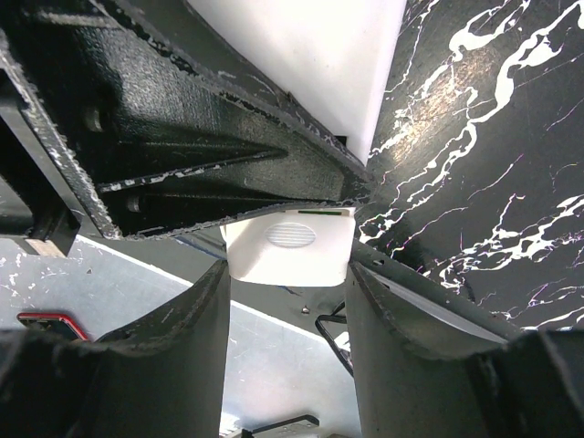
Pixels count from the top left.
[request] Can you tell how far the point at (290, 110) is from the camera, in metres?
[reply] The point at (290, 110) sits about 0.088 m away.
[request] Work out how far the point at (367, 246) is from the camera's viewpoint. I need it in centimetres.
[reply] That's 36.3 cm.
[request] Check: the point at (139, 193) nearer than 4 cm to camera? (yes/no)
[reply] no
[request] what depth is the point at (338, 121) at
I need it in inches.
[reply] Depth: 3.9 in.
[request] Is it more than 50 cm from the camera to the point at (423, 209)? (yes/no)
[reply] no
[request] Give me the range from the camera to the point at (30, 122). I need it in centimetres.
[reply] Looks like 7.0 cm.
